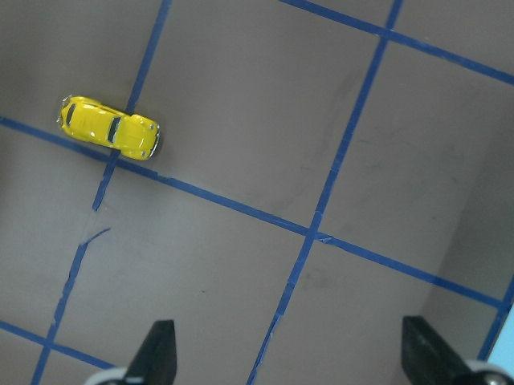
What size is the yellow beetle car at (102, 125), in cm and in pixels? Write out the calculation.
True size ≈ 11.1 cm
Opposite edges: (60, 111), (156, 144)
Apparent size = √((156 - 60)² + (144 - 111)²) = 102 px
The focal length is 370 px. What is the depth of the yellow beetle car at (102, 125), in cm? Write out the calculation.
Depth = focal length · true size / apparent size = 370 · 11.1 / 102 = 40.3 cm
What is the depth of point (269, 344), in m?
0.443
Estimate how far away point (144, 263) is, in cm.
44.3
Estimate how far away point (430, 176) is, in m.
0.423
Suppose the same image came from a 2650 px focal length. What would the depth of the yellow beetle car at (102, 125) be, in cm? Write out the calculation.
Depth = focal length · true size / apparent size = 2650 · 11.1 / 102 = 288.4 cm
